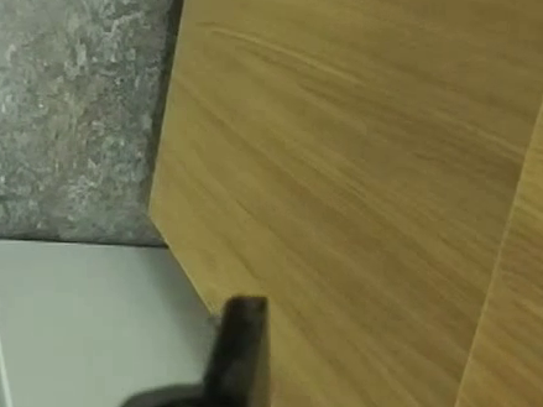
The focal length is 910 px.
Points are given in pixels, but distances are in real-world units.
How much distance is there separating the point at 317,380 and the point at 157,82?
0.51 meters

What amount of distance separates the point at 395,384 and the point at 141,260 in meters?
0.55

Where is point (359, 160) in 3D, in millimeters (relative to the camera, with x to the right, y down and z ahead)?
(44, -22, 452)

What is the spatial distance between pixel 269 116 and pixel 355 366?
0.645 ft

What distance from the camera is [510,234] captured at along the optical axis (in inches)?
10.58

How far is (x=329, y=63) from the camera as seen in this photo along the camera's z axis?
49.6cm

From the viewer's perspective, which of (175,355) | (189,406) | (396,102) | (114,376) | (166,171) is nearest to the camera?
(189,406)

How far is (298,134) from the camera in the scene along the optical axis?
0.53m

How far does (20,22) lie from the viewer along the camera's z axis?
2.826 ft

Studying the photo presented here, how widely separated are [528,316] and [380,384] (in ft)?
0.55

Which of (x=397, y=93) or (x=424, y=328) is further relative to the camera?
(x=397, y=93)

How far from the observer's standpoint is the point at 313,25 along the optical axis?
52.3cm

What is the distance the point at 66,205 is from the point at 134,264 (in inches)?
3.70

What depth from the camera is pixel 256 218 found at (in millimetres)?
582

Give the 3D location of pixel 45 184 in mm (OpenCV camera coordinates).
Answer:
(-223, -18, 916)

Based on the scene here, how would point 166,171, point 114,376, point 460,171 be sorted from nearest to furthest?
point 460,171, point 114,376, point 166,171

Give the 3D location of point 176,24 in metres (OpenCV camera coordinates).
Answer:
(-0.093, -0.177, 0.906)

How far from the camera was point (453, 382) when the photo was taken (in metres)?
0.36

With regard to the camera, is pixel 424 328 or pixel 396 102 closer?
pixel 424 328

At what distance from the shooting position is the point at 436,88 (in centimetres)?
38.8

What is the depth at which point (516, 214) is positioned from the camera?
26.7cm

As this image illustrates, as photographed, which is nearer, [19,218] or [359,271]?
[359,271]

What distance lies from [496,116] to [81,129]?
0.63m
